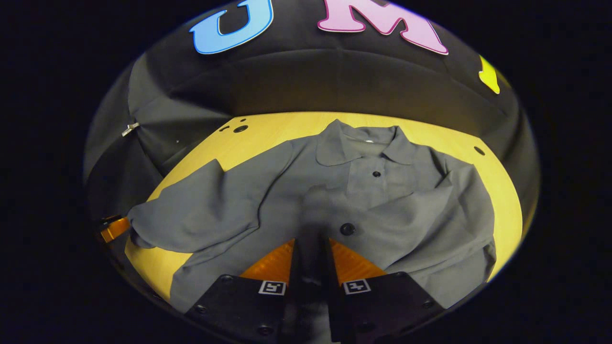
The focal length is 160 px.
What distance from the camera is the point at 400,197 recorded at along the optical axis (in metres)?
0.196

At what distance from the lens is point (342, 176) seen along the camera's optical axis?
0.262m

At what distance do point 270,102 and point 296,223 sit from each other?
0.480 metres

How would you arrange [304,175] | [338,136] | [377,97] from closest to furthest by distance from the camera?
[304,175], [338,136], [377,97]

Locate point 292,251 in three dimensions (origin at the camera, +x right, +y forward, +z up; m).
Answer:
(-0.011, 0.109, -0.068)

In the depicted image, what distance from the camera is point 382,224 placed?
0.557 feet

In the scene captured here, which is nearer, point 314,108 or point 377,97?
point 377,97

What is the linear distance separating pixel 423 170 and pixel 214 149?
0.541 m

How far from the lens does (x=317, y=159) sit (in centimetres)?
30.0

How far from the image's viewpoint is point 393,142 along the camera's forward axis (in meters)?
0.303

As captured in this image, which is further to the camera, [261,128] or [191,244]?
[261,128]

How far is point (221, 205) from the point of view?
8.50 inches

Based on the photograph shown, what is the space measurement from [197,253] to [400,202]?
1.004ft

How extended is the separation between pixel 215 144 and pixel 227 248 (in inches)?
15.55

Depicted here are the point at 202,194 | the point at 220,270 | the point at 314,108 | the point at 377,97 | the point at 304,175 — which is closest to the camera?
the point at 220,270

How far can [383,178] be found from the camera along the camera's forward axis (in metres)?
0.243

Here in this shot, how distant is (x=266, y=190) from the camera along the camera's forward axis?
0.243m

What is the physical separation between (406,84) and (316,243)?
0.505 metres

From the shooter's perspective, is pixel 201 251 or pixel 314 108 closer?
pixel 201 251

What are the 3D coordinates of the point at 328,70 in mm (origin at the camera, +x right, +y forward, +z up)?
(62, 332, 338)

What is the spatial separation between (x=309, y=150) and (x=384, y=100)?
12.78 inches

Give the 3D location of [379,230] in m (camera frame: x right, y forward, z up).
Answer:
(0.090, 0.164, -0.076)

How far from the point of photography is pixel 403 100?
35.6cm
